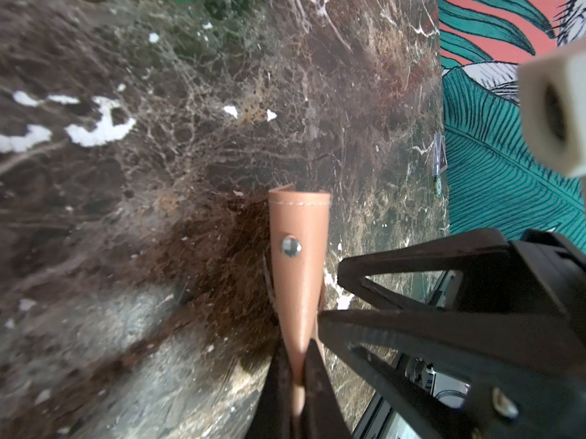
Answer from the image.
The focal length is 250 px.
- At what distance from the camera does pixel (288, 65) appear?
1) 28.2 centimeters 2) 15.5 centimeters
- 2)
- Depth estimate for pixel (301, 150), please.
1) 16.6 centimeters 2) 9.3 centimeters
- 1)
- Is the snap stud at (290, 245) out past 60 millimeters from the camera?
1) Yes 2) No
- 1)
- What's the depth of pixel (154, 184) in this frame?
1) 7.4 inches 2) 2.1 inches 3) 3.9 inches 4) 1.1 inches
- 3)
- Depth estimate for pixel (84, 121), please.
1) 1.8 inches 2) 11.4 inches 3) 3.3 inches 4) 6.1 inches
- 3)
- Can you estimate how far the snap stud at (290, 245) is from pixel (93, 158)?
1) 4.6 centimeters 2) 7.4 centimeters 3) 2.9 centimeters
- 2)
